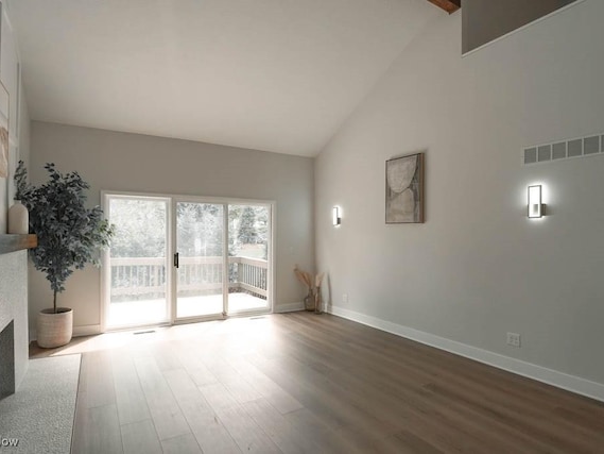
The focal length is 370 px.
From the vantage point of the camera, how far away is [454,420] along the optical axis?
2.79m

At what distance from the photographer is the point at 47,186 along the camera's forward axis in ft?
14.2

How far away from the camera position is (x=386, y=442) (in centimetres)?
249

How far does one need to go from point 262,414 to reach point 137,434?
90 cm

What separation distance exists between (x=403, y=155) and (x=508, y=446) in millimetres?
3591

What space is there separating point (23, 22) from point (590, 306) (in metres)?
6.02

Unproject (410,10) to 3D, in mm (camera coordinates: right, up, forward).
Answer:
(1338, 2679, 4577)

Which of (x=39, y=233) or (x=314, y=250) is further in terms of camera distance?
(x=314, y=250)

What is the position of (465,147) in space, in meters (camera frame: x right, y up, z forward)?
(1.90, 0.93, 4.31)

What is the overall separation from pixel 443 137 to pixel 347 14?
1873 mm

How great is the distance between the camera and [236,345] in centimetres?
465

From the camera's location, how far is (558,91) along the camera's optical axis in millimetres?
3485

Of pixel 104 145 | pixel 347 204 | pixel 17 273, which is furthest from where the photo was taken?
pixel 347 204

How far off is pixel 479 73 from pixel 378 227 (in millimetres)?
2364

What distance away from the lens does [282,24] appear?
4347 millimetres

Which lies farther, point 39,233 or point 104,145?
point 104,145

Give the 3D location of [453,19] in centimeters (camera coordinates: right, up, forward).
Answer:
(182, 249, 445)

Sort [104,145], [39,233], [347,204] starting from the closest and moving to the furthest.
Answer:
[39,233] < [104,145] < [347,204]

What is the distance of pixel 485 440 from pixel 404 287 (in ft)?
8.64

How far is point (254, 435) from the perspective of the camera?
2571mm

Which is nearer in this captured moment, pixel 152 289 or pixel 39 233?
pixel 39 233

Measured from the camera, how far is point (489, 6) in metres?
4.52

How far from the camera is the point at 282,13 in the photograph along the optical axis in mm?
4210
